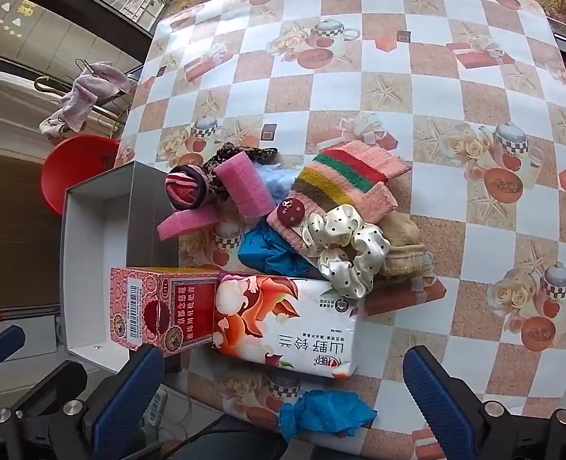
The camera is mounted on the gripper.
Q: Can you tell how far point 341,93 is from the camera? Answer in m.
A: 0.345 metres
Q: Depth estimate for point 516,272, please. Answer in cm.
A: 24.3 centimetres
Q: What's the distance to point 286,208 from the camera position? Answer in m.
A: 0.287 metres
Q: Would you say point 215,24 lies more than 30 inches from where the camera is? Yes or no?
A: No
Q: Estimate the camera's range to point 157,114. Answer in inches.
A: 18.4 inches
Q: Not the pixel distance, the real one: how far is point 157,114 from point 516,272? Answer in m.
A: 0.595 metres
